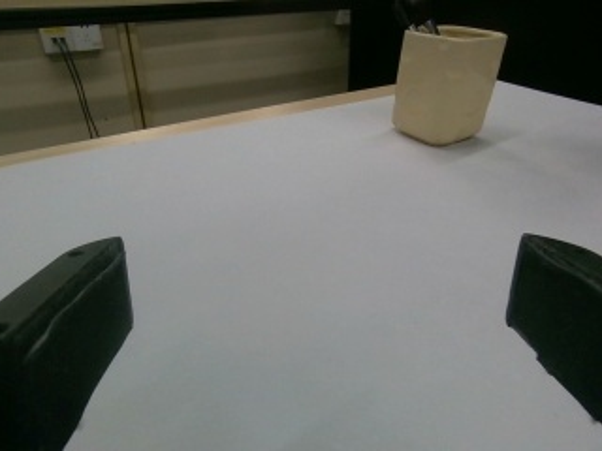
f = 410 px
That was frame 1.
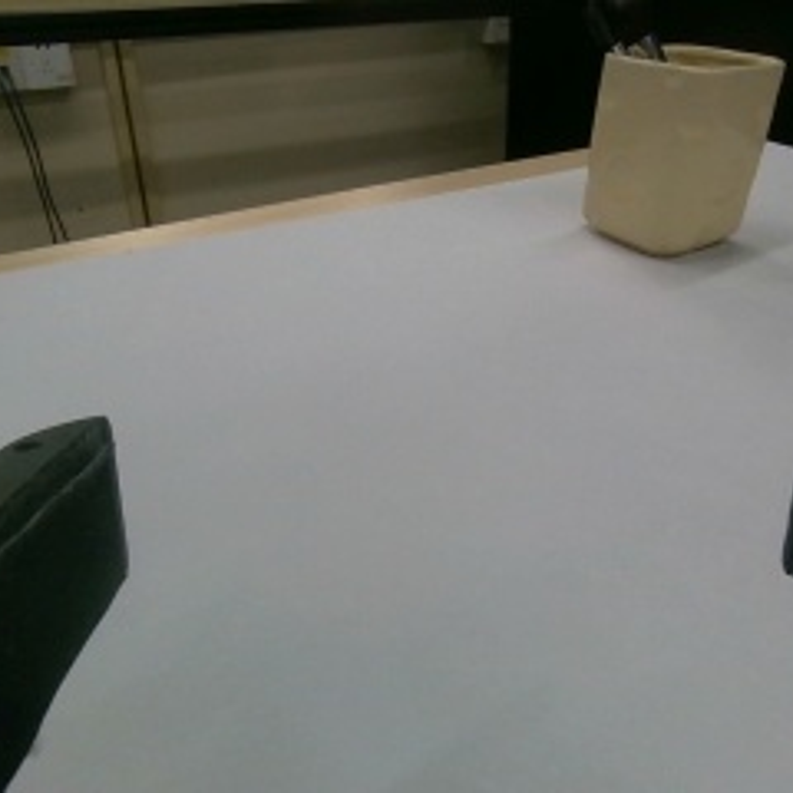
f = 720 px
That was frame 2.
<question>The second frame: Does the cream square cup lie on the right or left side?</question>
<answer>right</answer>
